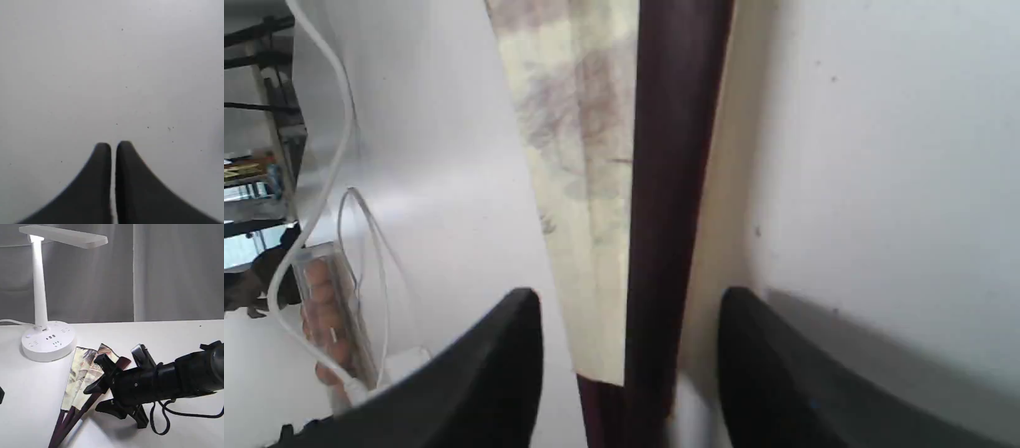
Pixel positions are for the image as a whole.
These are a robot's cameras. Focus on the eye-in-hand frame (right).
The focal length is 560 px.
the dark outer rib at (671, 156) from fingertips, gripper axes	9 millimeters to the right, 38 millimeters up, 4 millimeters forward
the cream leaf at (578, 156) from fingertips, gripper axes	12 millimeters to the left, 32 millimeters up, 26 millimeters forward
